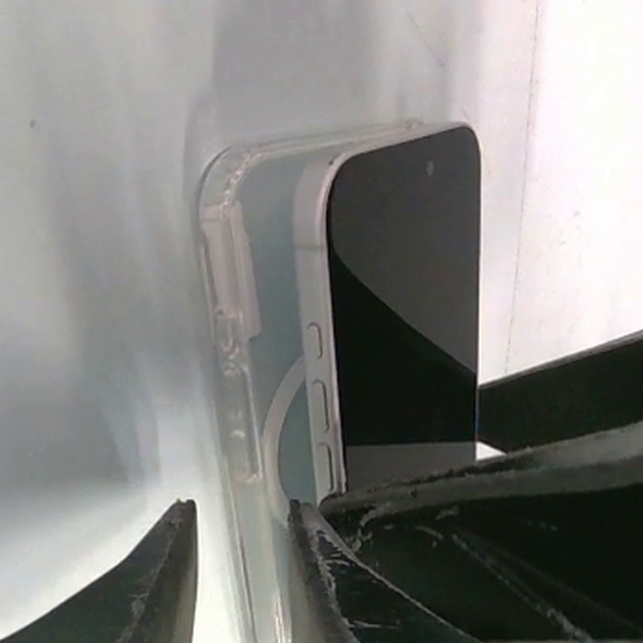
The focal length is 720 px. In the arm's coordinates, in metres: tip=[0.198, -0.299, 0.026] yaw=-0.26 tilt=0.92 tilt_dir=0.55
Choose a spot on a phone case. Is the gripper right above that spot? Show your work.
Phone case: pixel (249, 183)
Where the gripper would land: (189, 494)
Gap right in the image ≈ 0.012 m
Gap up in the image ≈ 0.065 m
Image right, in the arm's axes = (cos(yaw), sin(yaw)) = (cos(-0.26), sin(-0.26)) = (0.966, -0.257)
Image up, in the arm's axes = (-sin(yaw), cos(yaw)) = (0.257, 0.966)
Move = gap right × image right + gap up × image up = 0.012 × (0.966, -0.257) + 0.065 × (0.257, 0.966) = (0.028, 0.060) m
Goal = tip + move = (0.198, -0.299) + (0.028, 0.060) = (0.226, -0.239) m
Distance to move = √(0.028² + 0.060²) = 0.066 m
Lined up (within 0.02 m)? 0.066 ≥ 0.02, so no
